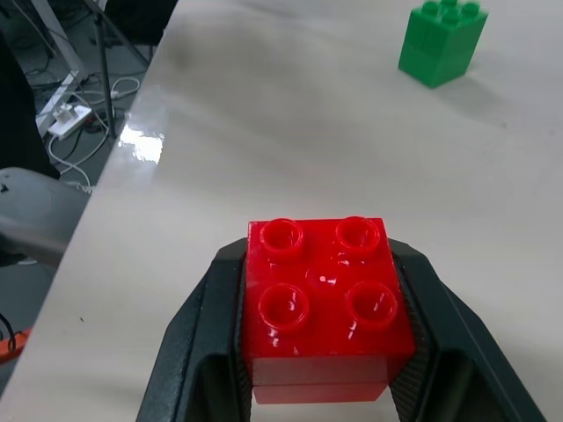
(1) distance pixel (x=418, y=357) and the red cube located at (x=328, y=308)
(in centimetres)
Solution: Roughly 1.8cm.
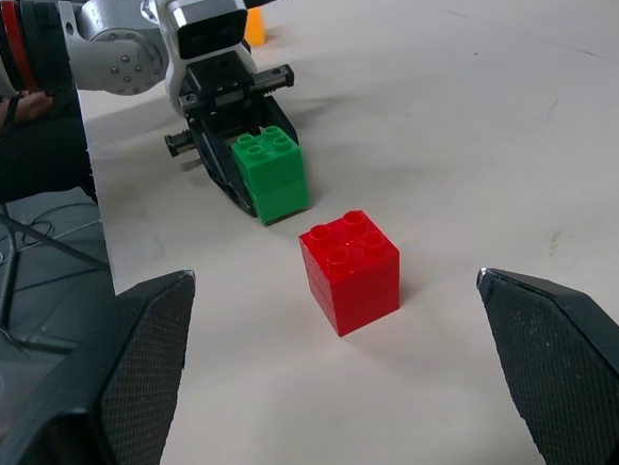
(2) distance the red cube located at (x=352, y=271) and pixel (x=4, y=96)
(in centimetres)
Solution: Roughly 27.8cm.
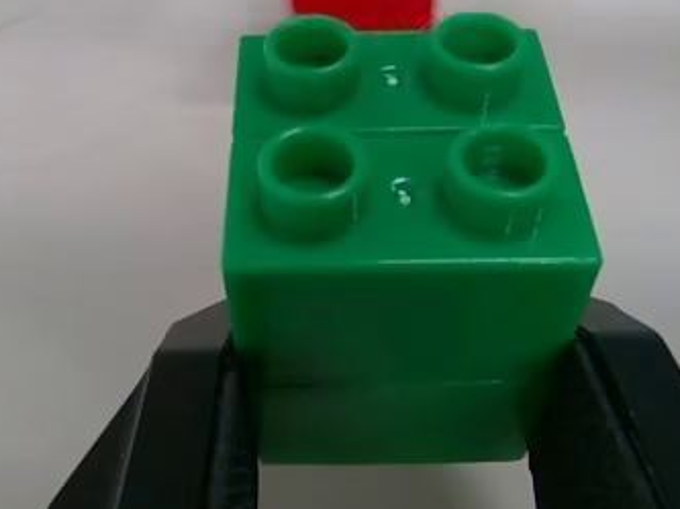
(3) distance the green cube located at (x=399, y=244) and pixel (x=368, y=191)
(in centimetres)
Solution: Roughly 0.7cm.
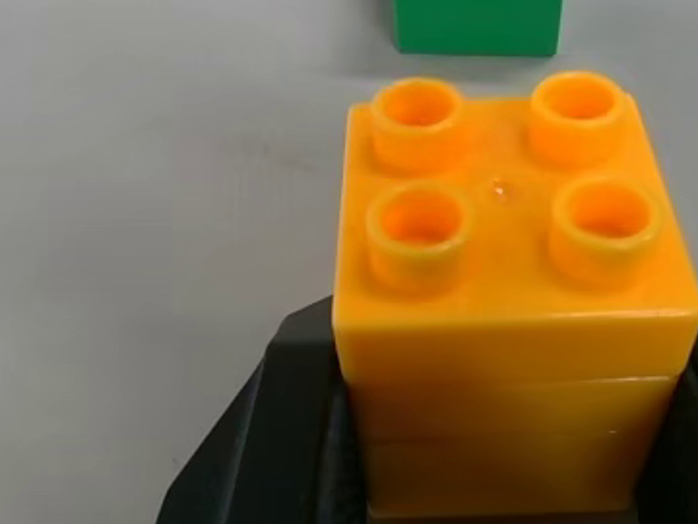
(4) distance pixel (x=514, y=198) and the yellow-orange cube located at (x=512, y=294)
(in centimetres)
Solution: Roughly 1.3cm.
